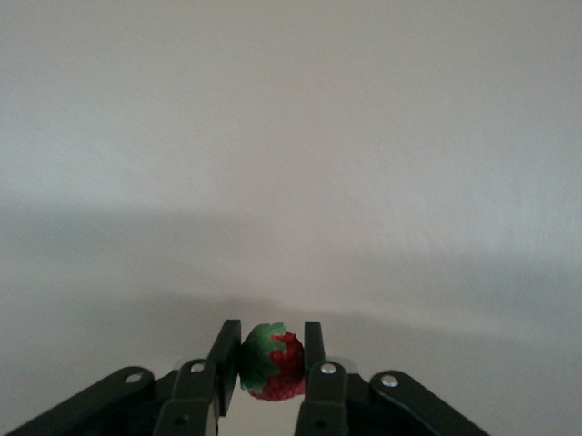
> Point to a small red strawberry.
274,363
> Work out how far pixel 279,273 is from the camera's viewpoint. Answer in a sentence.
From the viewpoint of this photo, pixel 279,273 is 8.5 inches away.
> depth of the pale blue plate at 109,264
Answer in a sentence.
The camera can't see the pale blue plate from here.
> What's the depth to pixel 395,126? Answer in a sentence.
Pixel 395,126 has a depth from the camera of 8.4 inches.
